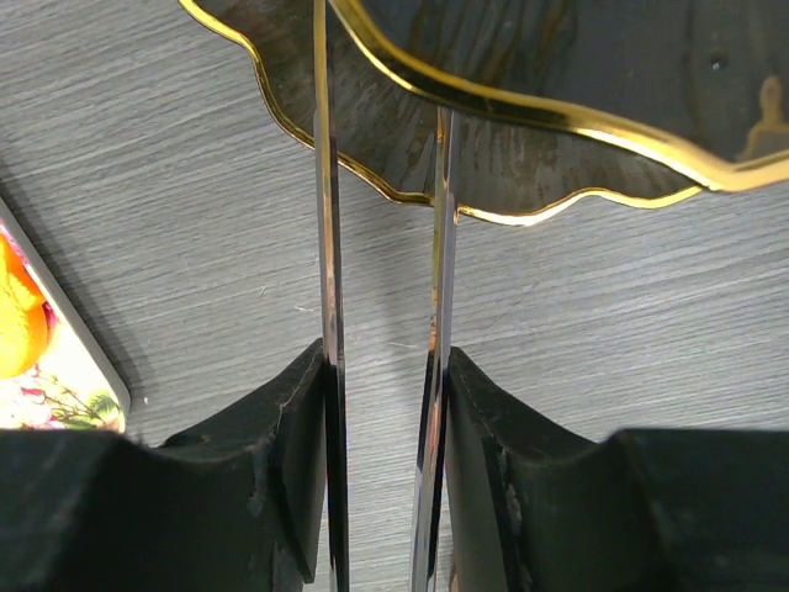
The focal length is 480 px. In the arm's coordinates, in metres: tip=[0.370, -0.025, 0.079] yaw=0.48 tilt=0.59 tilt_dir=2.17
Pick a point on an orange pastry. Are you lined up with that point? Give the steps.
Orange pastry: at (22, 317)
Where the gripper would land: (401, 296)
Gap right in the image ≈ -0.160 m
Gap up in the image ≈ -0.008 m
Image right, in the arm's axes = (cos(yaw), sin(yaw)) = (cos(0.48), sin(0.48)) = (0.887, 0.462)
Image up, in the arm's axes = (-sin(yaw), cos(yaw)) = (-0.462, 0.887)
Move = gap right * image right + gap up * image up = -0.160 * (0.887, 0.462) + (-0.008) * (-0.462, 0.887) = (-0.138, -0.081) m
Target = tip + move = (0.370, -0.025) + (-0.138, -0.081) = (0.232, -0.106) m
Length of the move = sqrt((-0.138)^2 + (-0.081)^2) = 0.160 m
Lined up (within 0.02 m)? 0.160 >= 0.02, so no
